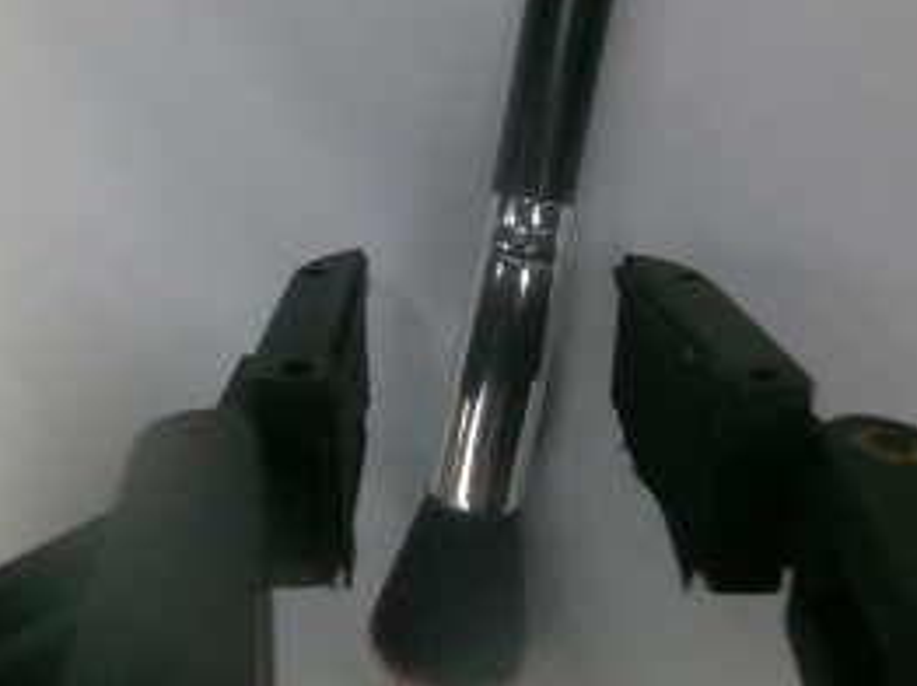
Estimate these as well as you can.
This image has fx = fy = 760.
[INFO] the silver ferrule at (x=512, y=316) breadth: 0.011 m
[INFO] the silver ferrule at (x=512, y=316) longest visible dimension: 0.042 m
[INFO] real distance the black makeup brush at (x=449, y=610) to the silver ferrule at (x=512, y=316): 0.036 m
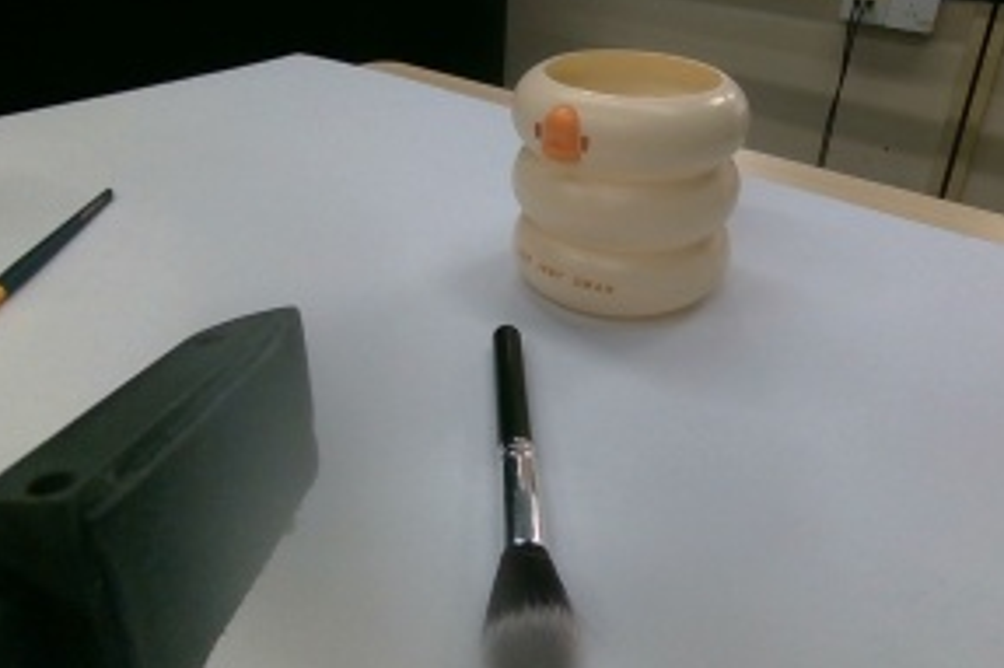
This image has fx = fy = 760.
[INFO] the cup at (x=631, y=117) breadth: 0.094 m
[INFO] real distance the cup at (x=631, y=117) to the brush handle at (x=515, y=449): 0.130 m
